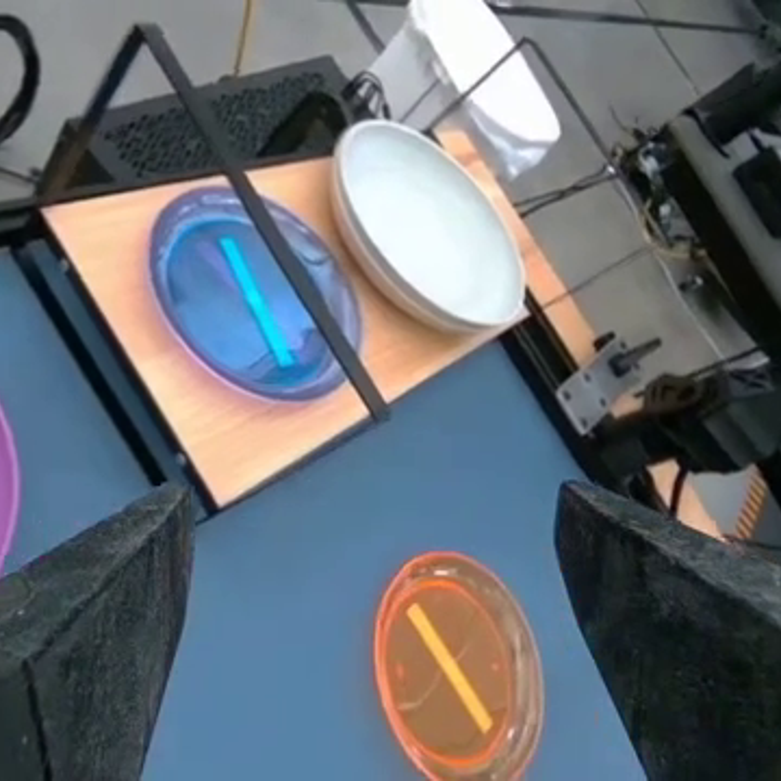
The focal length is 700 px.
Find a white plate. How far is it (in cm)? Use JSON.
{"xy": [430, 218], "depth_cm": 58.1}
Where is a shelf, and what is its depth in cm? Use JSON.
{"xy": [274, 413], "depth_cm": 43.5}
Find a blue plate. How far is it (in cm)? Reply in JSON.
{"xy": [252, 293], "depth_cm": 45.5}
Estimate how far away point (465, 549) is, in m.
0.55
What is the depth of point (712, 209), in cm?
87.9
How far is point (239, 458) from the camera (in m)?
0.41
